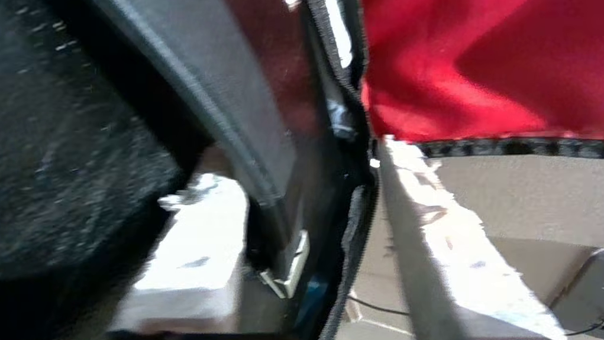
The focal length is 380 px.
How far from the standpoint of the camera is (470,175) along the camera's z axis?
1.026 ft

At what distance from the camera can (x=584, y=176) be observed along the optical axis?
0.27 m

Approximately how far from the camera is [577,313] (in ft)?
1.34

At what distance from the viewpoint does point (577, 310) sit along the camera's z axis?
40.6cm

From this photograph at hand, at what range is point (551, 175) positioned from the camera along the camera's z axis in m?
0.28

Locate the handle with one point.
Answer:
[232, 96]

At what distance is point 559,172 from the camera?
0.892 ft

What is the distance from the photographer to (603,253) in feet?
1.05
